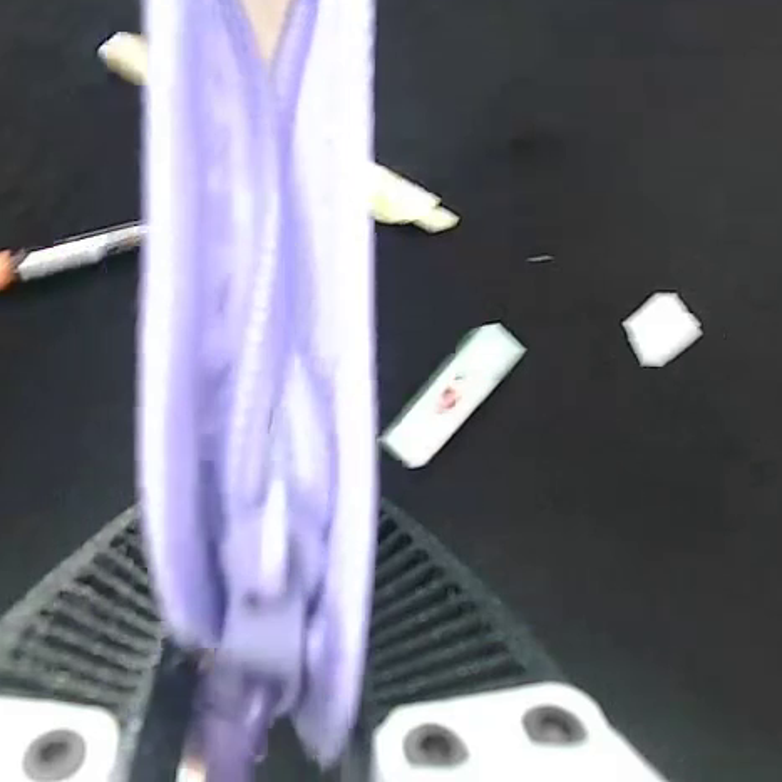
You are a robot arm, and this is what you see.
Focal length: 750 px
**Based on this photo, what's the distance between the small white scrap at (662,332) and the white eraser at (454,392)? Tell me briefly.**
Around 9.7 cm.

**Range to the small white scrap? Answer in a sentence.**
The depth is 31.5 cm.

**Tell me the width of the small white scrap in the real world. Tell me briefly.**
About 3.0 cm, judging by the image.

